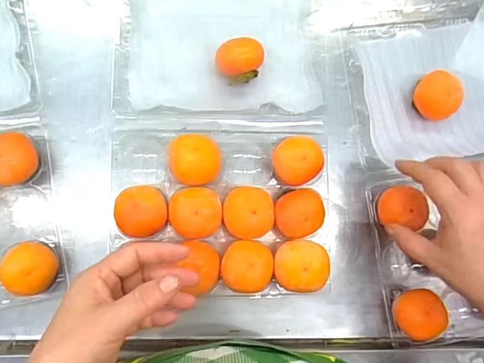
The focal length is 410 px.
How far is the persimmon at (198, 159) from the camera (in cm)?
42.1
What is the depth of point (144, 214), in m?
0.391
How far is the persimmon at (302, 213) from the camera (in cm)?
42.8
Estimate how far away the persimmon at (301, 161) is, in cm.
42.7
